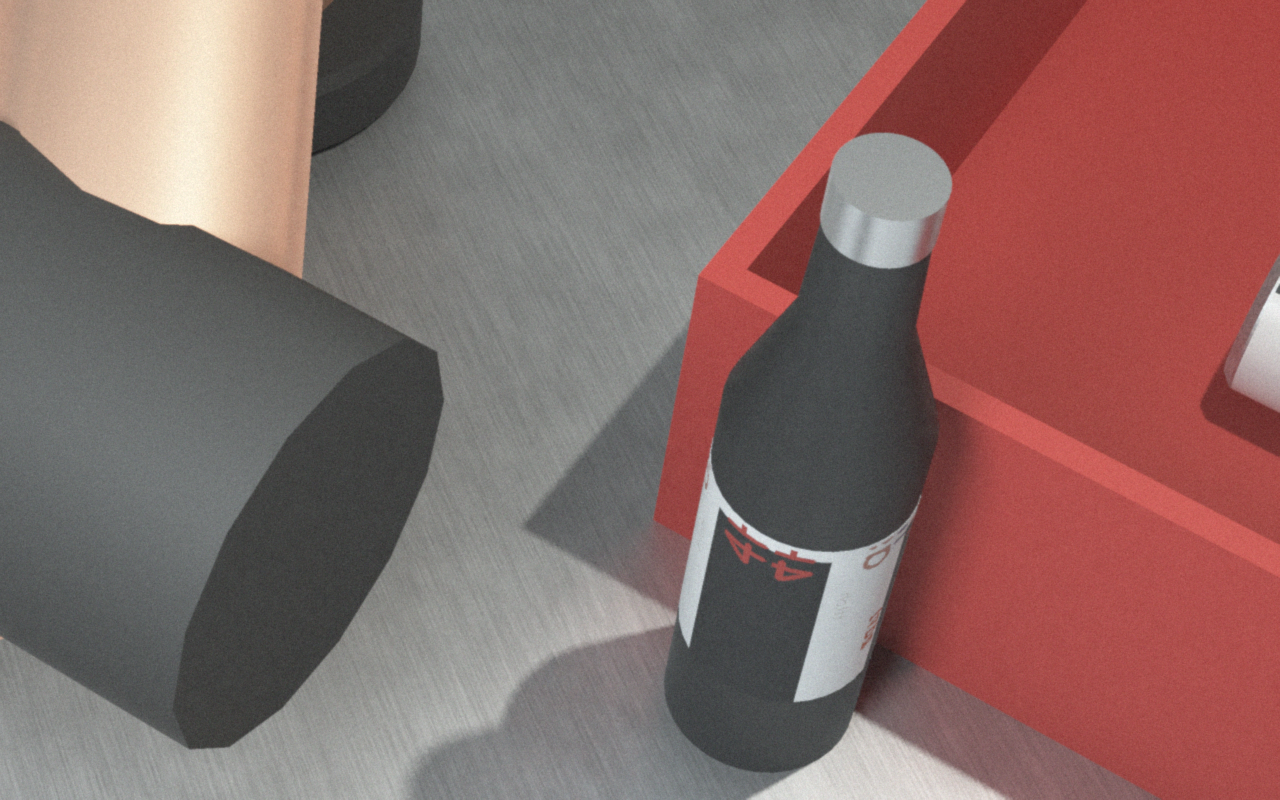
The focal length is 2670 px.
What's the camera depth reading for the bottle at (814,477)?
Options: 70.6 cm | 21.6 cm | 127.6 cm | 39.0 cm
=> 70.6 cm
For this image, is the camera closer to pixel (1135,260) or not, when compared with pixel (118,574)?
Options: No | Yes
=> No
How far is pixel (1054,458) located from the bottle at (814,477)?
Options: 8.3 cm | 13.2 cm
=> 8.3 cm
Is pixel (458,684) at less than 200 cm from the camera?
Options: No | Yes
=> Yes
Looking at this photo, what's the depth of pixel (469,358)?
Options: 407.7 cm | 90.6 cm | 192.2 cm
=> 90.6 cm
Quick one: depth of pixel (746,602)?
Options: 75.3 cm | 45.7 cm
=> 75.3 cm
